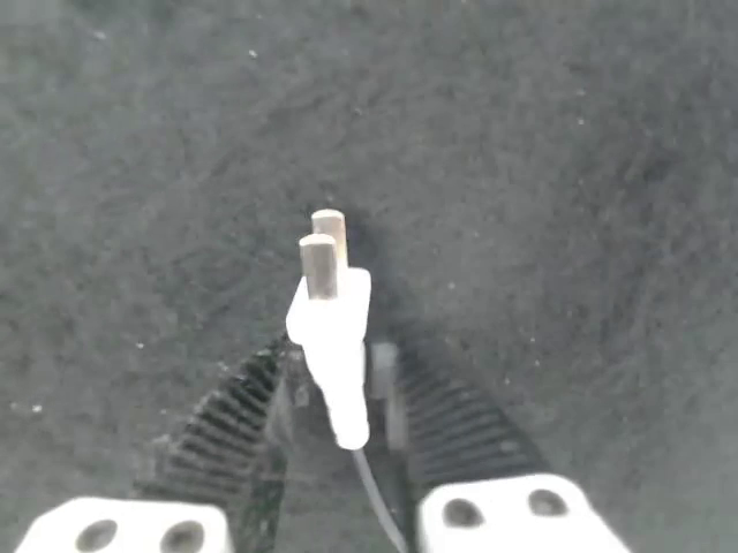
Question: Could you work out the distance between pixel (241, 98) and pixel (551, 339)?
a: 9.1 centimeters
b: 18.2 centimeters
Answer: a

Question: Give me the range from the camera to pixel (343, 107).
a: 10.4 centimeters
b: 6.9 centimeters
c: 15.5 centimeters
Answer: a

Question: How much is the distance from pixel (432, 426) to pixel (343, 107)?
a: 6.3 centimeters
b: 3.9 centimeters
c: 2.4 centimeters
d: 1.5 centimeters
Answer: a

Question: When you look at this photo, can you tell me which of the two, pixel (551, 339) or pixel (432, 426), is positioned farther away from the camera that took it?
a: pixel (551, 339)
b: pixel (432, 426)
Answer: a

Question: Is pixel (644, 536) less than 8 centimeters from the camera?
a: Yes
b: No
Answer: b

